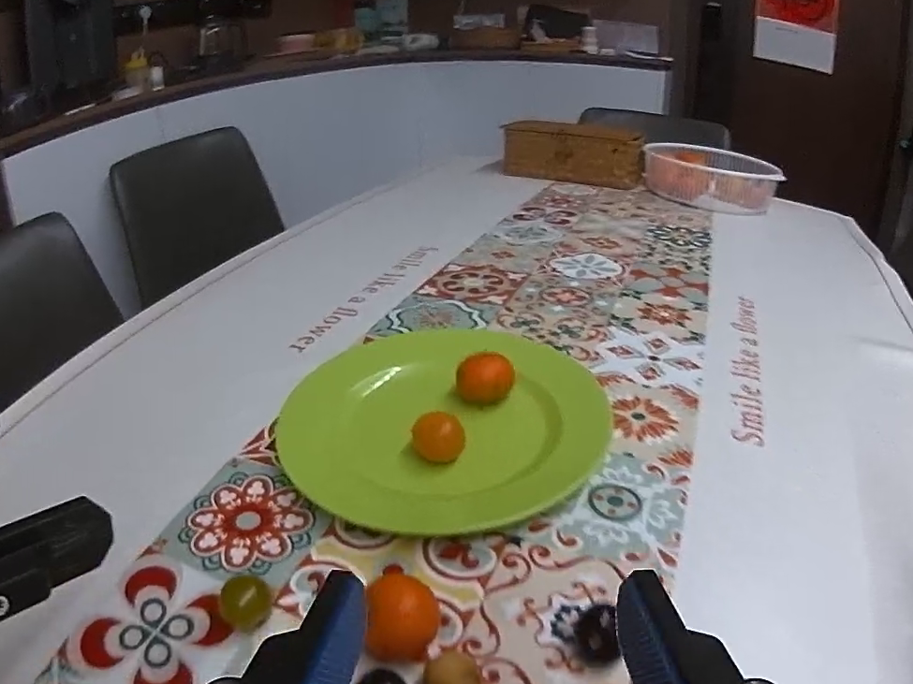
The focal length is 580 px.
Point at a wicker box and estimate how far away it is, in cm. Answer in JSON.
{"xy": [595, 155], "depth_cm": 94.9}
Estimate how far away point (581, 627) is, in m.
0.248
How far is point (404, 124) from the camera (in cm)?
182.3
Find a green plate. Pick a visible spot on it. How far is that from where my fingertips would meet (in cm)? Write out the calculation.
Where the fingertips would meet: pixel (497, 585), depth ≈ 12.9 cm
Green plate: pixel (345, 426), depth ≈ 38.6 cm
Ahead = object depth - fingertip depth = 38.6 - 12.9 = 25.7 cm
Right of the fingertips ≈ -10.2 cm
Down from the fingertips ≈ -3.7 cm
Total distance = √(ahead² + right² + down²) = √(25.7² + (-10.2)² + (-3.7)²) = 27.9 cm
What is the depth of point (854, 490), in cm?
34.1
